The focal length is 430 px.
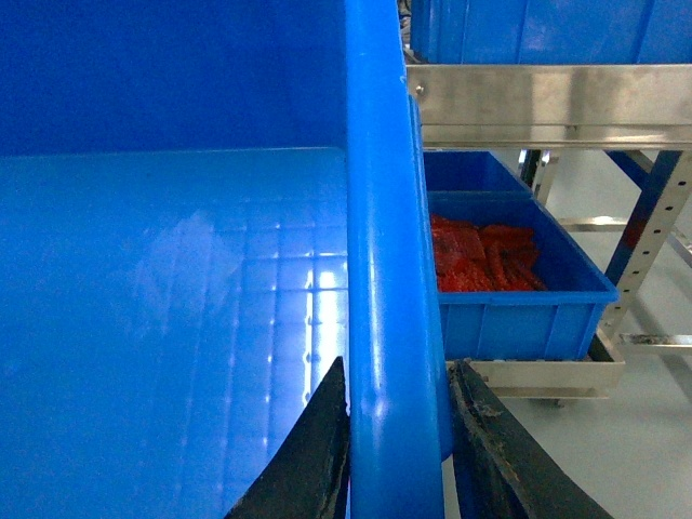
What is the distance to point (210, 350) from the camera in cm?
24.7

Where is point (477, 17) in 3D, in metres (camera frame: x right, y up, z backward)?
(0.136, 0.274, -0.473)

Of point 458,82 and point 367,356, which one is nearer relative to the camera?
point 367,356

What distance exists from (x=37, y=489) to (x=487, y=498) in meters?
0.233

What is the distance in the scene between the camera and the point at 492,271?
937 millimetres

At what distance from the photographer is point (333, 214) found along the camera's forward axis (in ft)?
0.920

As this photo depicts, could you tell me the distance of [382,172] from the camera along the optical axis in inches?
3.81

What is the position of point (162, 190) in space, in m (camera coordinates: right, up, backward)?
(-0.127, 0.052, -0.290)

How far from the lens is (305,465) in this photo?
0.066 m

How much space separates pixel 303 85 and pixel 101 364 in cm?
19.5

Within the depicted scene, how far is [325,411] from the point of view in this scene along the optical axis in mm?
75

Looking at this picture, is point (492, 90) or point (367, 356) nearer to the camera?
point (367, 356)

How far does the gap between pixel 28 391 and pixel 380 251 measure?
9.63 inches

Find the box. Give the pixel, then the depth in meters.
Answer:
[163, 325], 0.254 meters

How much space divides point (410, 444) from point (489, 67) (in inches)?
20.26

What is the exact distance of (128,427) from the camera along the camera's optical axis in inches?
9.06

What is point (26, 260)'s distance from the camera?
0.274 meters

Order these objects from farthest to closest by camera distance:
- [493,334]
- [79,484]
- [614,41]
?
[493,334], [614,41], [79,484]
